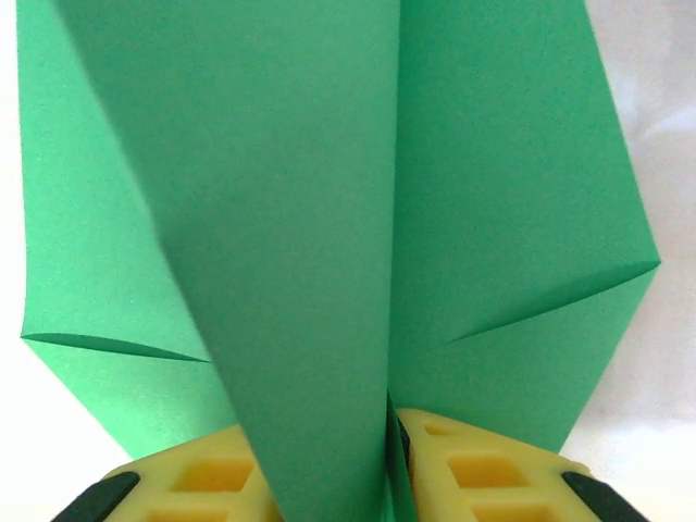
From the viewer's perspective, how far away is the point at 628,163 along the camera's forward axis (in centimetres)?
7.5

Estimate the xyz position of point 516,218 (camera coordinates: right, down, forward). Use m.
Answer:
(0.030, -0.009, 0.076)

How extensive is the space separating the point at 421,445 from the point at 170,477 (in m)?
0.040

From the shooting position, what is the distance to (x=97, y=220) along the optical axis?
82 millimetres

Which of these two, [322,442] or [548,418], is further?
[548,418]

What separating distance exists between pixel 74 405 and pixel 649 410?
0.412ft

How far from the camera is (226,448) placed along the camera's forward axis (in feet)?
0.233

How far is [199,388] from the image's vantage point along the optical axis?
87 millimetres

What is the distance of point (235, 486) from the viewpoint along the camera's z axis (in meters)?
0.069

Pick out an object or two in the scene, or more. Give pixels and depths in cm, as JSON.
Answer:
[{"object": "paper plane", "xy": [326, 196], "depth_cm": 5.3}]

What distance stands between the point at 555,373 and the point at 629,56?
0.059 m

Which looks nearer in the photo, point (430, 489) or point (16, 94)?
point (430, 489)

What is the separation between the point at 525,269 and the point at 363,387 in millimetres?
37

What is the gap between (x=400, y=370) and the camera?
8.3 centimetres

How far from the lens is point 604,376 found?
3.40 inches

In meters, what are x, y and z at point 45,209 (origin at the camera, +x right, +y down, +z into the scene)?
(-0.060, -0.011, 0.084)

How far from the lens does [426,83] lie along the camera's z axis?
7.0cm
